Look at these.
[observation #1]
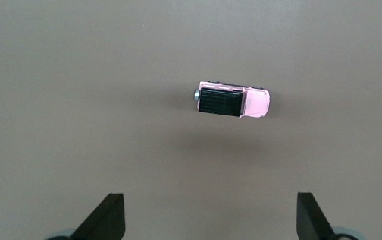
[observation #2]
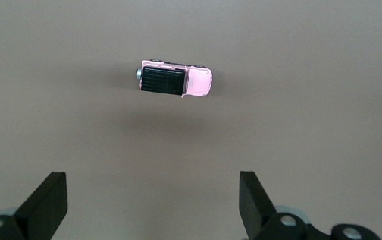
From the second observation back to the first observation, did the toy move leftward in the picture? No.
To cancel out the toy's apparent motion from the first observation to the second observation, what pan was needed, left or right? Left.
